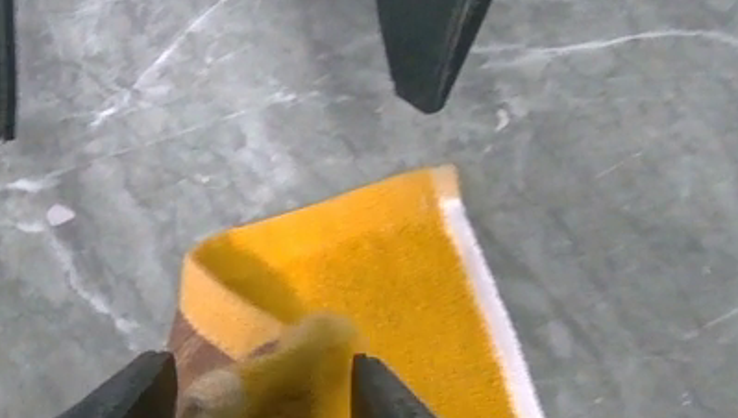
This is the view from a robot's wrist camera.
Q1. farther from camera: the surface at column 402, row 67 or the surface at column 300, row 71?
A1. surface at column 300, row 71

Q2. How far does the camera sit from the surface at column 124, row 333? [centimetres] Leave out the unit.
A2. 23.7

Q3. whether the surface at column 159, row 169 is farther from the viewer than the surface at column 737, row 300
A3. Yes.

